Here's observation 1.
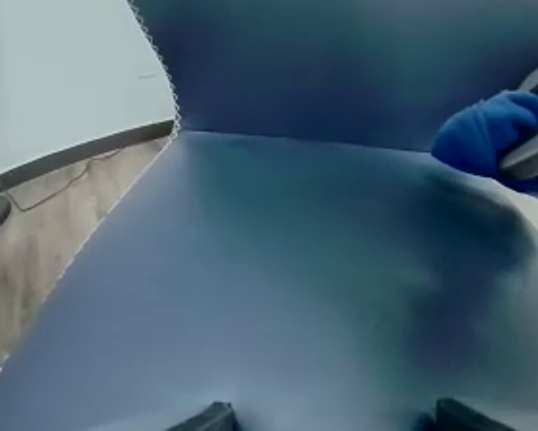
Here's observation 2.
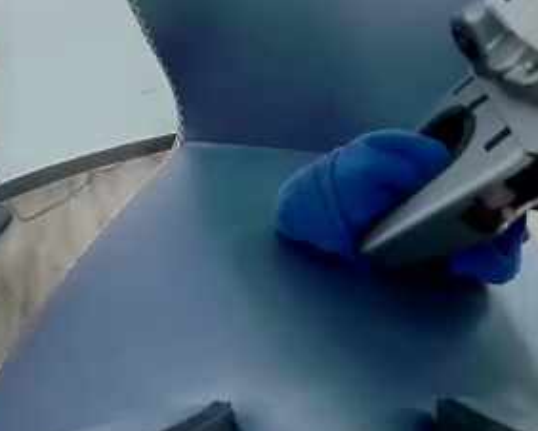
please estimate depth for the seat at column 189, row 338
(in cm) The seat at column 189, row 338 lies at roughly 12.8 centimetres from the camera.
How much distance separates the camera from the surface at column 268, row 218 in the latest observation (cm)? The z-distance from the camera to the surface at column 268, row 218 in the latest observation is 21.2 centimetres.
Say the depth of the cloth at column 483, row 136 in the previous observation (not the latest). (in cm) By my estimate, the cloth at column 483, row 136 in the previous observation (not the latest) is 19.0 centimetres from the camera.
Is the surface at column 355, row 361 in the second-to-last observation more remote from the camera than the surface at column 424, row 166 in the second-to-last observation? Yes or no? No
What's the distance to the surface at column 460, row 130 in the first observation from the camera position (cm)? Seen from the camera, the surface at column 460, row 130 in the first observation lies at a depth of 20.2 centimetres.
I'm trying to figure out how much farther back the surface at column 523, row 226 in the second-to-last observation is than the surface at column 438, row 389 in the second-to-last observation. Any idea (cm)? The offset in depth of the surface at column 523, row 226 in the second-to-last observation relative to the surface at column 438, row 389 in the second-to-last observation is 10.7 centimetres.
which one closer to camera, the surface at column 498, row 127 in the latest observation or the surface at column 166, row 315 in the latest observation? Between the surface at column 498, row 127 in the latest observation and the surface at column 166, row 315 in the latest observation, the one that comes first in depth is the surface at column 498, row 127 in the latest observation.
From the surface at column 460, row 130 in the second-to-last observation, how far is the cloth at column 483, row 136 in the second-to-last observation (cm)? The Euclidean distance from the surface at column 460, row 130 in the second-to-last observation to the cloth at column 483, row 136 in the second-to-last observation measures 2.0 centimetres.
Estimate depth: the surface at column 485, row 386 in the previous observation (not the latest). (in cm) From where the picture was taken, the surface at column 485, row 386 in the previous observation (not the latest) is about 8.2 centimetres away.
